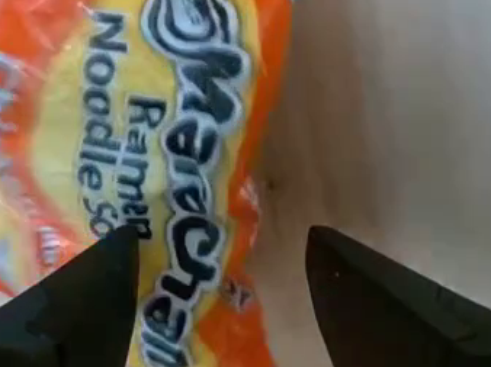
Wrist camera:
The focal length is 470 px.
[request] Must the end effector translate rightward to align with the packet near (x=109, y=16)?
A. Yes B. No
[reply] B
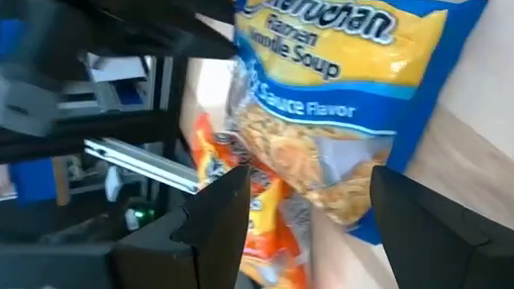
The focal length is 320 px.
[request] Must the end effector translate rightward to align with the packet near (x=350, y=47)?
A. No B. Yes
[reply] B
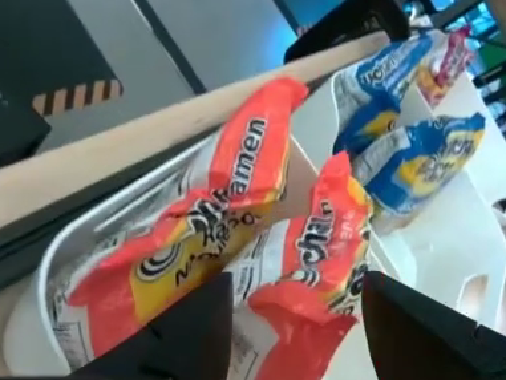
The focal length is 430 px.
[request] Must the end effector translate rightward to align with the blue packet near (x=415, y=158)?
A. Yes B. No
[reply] A
